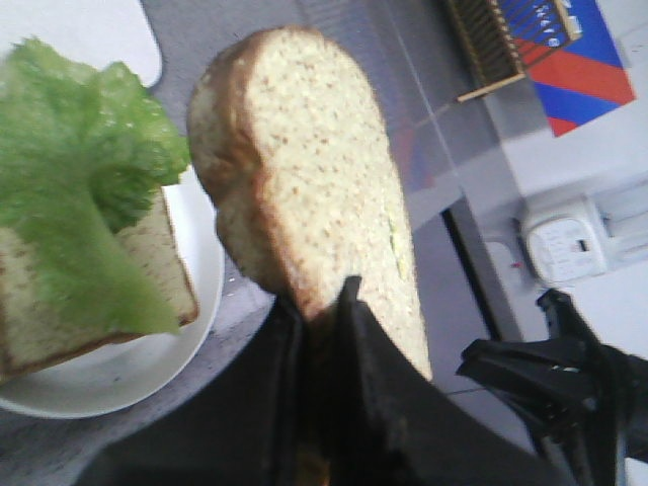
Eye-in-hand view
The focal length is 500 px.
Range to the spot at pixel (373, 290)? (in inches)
5.3 inches
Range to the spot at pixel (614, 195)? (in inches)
46.9 inches
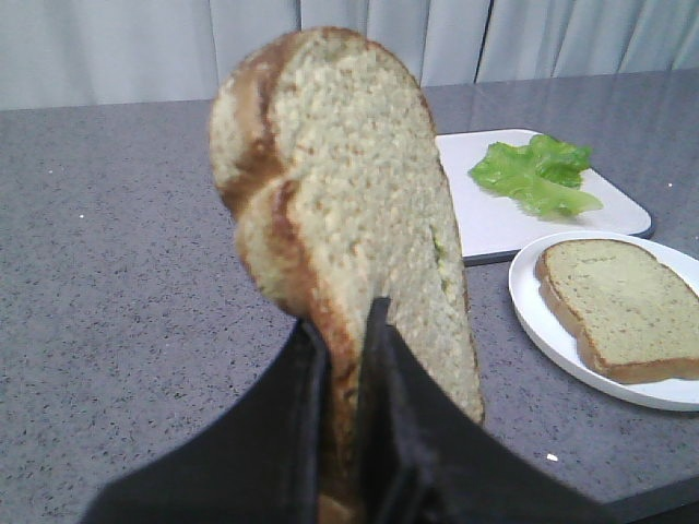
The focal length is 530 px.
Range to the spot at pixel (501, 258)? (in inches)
18.4 inches
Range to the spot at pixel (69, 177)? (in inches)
21.8 inches
